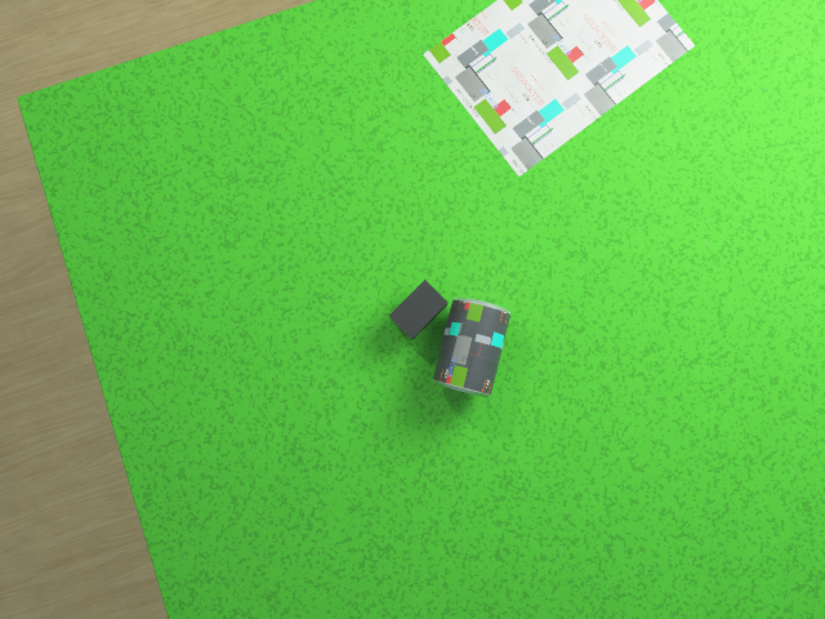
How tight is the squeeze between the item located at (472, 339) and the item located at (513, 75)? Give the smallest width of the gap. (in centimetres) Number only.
18
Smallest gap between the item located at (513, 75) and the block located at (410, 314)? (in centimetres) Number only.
19
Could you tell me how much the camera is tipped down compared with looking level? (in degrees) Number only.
85
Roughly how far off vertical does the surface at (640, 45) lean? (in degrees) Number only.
90
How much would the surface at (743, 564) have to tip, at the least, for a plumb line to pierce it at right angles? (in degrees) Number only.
0
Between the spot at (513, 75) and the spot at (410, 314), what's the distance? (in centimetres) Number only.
35
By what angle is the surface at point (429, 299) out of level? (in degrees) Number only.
0
